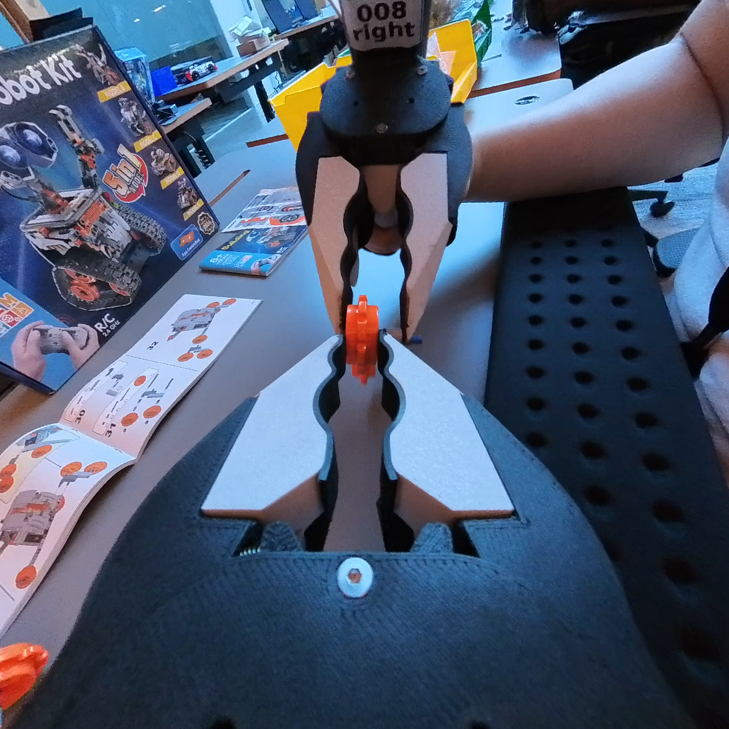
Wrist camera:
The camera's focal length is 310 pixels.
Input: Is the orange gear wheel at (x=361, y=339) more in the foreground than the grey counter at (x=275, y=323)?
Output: Yes
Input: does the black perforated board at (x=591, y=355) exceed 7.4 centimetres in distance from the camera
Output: Yes
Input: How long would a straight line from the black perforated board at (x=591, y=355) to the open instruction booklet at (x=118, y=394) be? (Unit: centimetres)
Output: 37 centimetres
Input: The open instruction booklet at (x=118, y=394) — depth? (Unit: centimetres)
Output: 28 centimetres
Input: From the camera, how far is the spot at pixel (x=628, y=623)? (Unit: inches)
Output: 2 inches
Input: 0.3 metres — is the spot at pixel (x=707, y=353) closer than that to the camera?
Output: Yes
